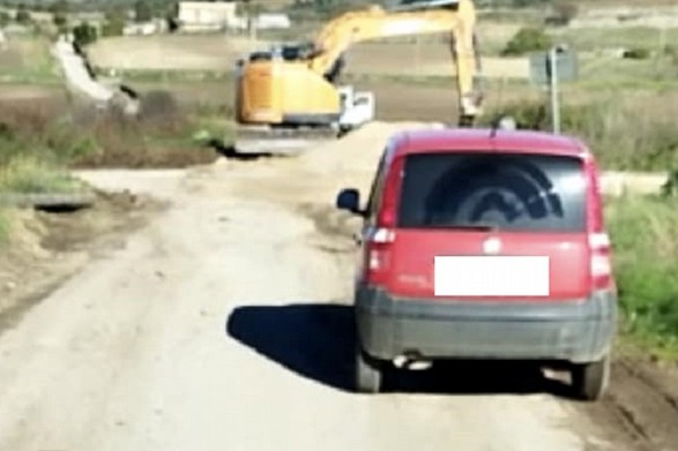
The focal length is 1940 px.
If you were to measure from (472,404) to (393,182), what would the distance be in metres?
1.47

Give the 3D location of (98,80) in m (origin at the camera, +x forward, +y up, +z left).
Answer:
(70.31, 5.29, 8.73)

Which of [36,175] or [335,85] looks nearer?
[36,175]

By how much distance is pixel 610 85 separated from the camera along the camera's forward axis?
64.4 metres

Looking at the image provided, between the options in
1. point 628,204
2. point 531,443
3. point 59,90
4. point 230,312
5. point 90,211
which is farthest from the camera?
point 59,90

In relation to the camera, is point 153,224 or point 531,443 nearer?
point 531,443

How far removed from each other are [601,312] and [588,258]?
34 centimetres

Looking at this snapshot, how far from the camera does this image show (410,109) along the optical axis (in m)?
56.2

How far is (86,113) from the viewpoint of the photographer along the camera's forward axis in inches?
1828

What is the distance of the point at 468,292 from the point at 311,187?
2193cm

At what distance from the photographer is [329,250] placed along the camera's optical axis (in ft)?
74.2

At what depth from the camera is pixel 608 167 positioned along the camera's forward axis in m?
37.8

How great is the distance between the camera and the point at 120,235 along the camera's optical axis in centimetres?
2461

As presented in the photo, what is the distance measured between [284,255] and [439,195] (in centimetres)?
1009

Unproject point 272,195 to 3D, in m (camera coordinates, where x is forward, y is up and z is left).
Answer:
(32.15, 0.50, 1.11)

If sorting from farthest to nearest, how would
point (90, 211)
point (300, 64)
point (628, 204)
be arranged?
1. point (300, 64)
2. point (90, 211)
3. point (628, 204)

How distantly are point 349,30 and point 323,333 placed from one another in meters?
25.1

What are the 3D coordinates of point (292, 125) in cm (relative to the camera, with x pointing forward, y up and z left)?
(3999, 207, 95)

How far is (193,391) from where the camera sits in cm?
1232

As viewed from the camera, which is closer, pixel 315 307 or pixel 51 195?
pixel 315 307

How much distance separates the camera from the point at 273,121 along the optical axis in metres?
39.6

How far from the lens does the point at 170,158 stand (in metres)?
41.2

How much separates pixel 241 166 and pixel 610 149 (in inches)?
302
